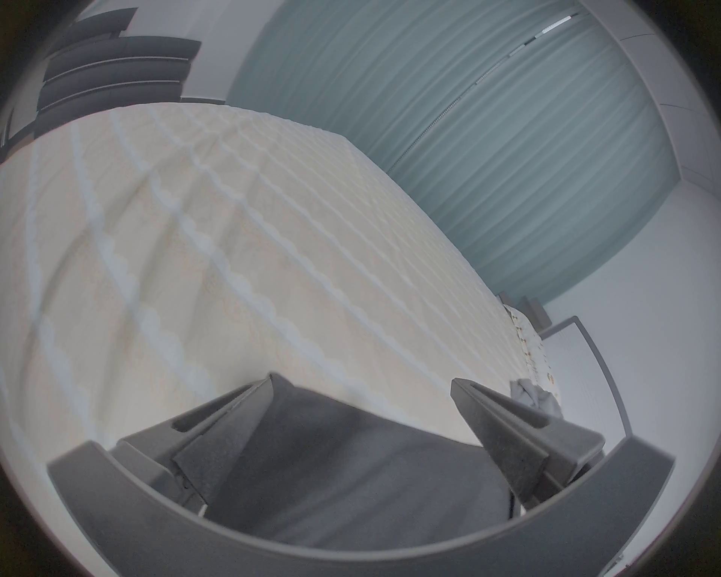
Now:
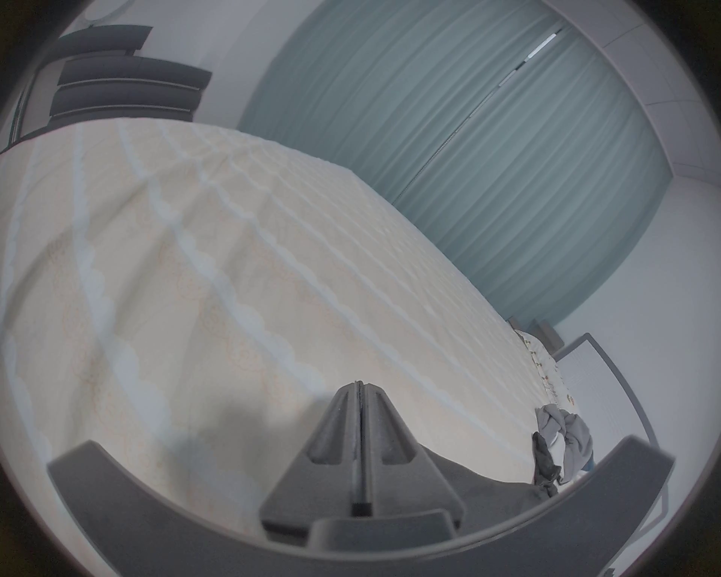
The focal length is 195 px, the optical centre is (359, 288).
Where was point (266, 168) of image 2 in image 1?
[255, 145]
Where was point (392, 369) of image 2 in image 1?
[359, 327]
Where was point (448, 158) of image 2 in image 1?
[447, 128]
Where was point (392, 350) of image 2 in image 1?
[361, 311]
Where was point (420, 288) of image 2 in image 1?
[401, 258]
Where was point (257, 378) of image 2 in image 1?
[246, 328]
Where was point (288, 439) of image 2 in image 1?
[268, 372]
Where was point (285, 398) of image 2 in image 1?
[267, 342]
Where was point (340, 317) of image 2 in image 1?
[316, 282]
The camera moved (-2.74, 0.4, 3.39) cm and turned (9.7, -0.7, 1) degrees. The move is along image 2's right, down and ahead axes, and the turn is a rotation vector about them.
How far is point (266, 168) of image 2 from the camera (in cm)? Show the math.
Match in image 1: (255, 145)
Lens distortion: too large to triangulate
Depth by eye ≈ 30.4 cm
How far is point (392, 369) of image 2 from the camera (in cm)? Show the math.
Match in image 1: (359, 327)
Lens distortion: small
Corrected for the turn = (359, 327) rotated by (-9.7, 0.7, -1) degrees = (362, 363)
Shift in x = 362 − 392 = -30 px
Pixels from centre = 362 − 359 = 3 px
Depth = (focal length × move right − pixels from centre × move ahead) ÷ shift = (195 × (-2.74) − 3 × 3.39) ÷ (-30) = (-534.3 − 10.17) ÷ (-30) = -544.47 ÷ (-30) = 18.1 cm
